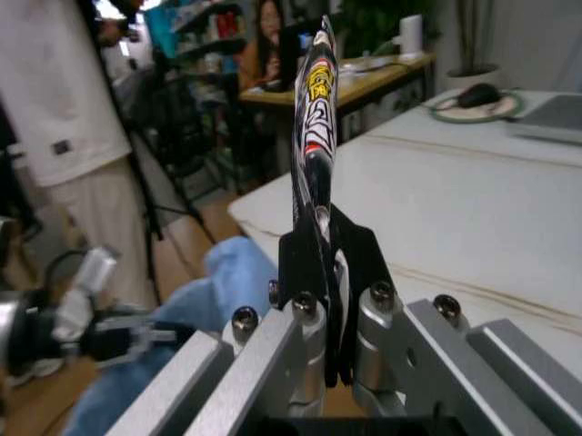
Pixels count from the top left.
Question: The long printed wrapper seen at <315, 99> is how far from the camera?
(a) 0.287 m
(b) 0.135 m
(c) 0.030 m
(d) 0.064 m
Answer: (b)

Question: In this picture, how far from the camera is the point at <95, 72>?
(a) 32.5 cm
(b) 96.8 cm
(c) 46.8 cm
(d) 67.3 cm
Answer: (b)

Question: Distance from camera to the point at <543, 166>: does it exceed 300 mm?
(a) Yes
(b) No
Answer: (a)

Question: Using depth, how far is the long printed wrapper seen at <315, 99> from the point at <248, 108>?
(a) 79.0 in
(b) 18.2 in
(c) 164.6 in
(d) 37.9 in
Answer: (a)

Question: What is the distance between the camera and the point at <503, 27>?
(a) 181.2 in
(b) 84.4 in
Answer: (b)

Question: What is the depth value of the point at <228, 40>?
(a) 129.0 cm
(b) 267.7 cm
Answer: (b)

